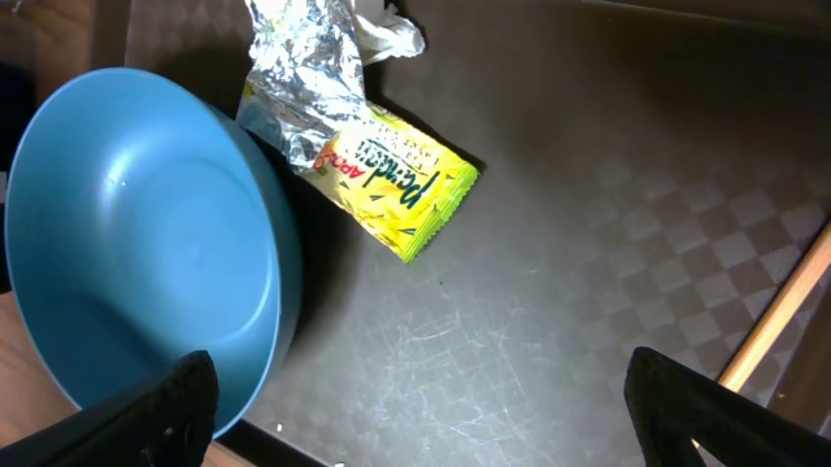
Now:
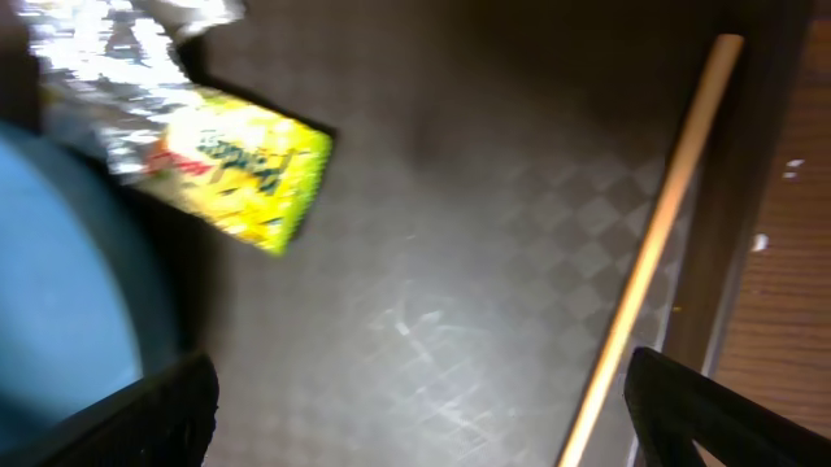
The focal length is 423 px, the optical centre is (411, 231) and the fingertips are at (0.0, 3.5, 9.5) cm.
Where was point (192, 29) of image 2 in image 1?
[380, 56]
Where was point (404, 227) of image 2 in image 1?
[524, 256]
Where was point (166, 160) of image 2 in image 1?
[330, 159]
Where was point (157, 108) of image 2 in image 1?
[332, 115]
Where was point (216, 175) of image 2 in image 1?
[367, 181]
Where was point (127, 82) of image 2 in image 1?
[313, 89]
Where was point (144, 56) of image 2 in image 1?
[334, 72]
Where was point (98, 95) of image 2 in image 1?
[286, 95]
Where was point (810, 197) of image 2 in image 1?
out of view
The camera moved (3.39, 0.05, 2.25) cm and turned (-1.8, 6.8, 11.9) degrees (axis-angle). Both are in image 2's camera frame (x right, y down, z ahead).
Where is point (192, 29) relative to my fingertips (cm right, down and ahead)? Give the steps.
Match in image 1: (380, 56)
Lens distortion: small
Without the rotation = (380, 56) rotated by (1.8, -6.8, -11.9) degrees = (290, 52)
Disparity in x = 290 − 192 = 98 px
Pixels from centre = 290 − 411 = -121 px
Depth = (focal length × move right − pixels from centre × move ahead) / disparity = (423 × 3.39 − (-121) × 2.25) / 98 = (1433.97 − (-272.25)) / 98 = 1706.22 / 98 = 17.4 cm
Right of the camera ≈ -9.2 cm
Down from the camera ≈ -8.4 cm
From the fingertips = (right, down, depth) − fingertips = (-9.2, -8.4, 17.4) − (0.0, 3.5, 9.5) = (-9.2, -11.9, 7.9) cm
Would the fingertips close on that exact spot? no
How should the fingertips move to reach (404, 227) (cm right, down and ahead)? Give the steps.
Match in image 1: (524, 256)
Lens distortion: small
Without the rotation = (524, 256) rotated by (1.8, -6.8, -11.9) degrees = (473, 224)
Disparity in x = 473 − 404 = 69 px
Pixels from centre = 473 − 411 = 62 px
Depth = (focal length × move right − pixels from centre × move ahead) / disparity = (423 × 3.39 − 62 × 2.25) / 69 = (1433.97 − 139.5) / 69 = 1294.47 / 69 = 18.8 cm
Right of the camera = (x − centre x) × depth / focal length = (404 − 411) × 18.8 / 423 = -0.3 cm
Down from the camera = (y − centre y) × depth / focal length = (227 − 231) × 18.8 / 423 = -0.2 cm
From the fingertips = (right, down, depth) − fingertips = (-0.3, -0.2, 18.8) − (0.0, 3.5, 9.5) = (-0.3, -3.7, 9.3) cm
Would the fingertips close on that exact spot? no
